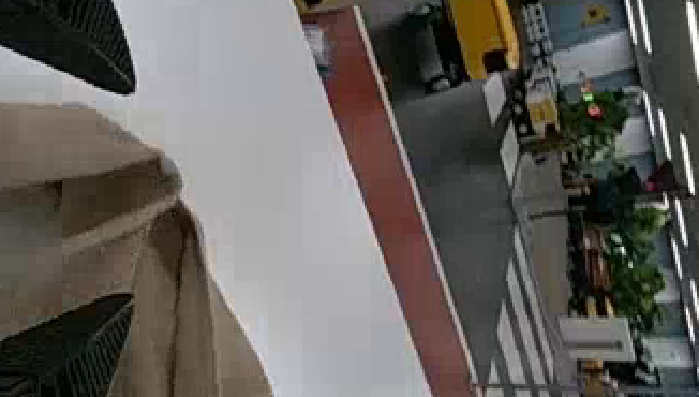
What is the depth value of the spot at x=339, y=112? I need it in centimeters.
250.1
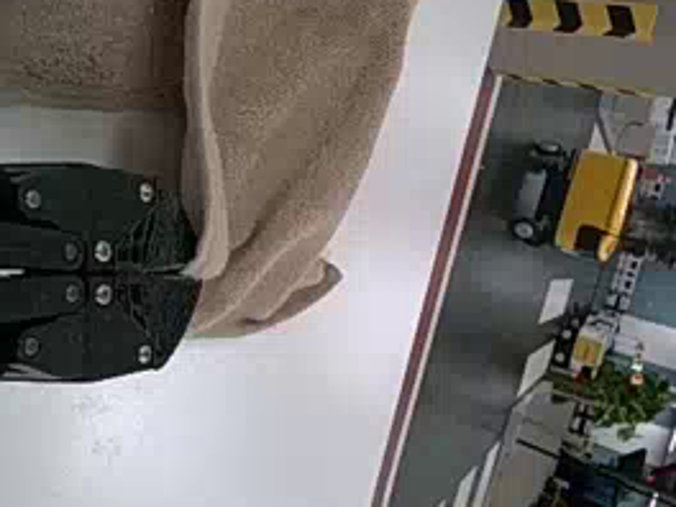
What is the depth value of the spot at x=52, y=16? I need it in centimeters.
22.6
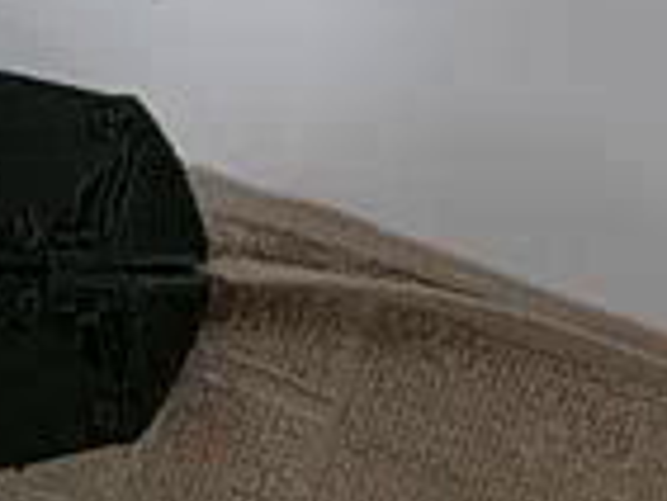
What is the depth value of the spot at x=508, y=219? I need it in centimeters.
23.5
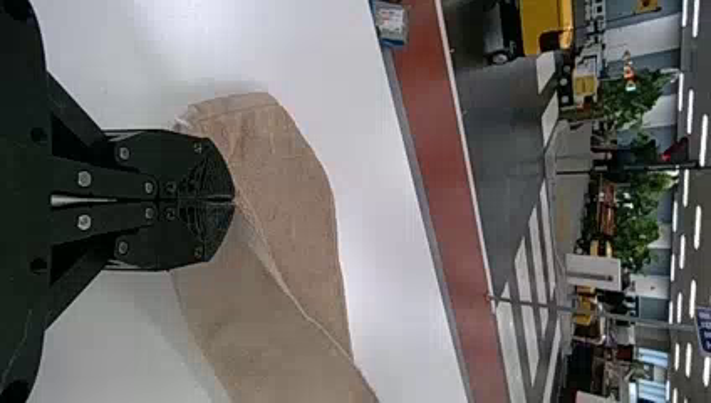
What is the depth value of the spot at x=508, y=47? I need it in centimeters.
370.1
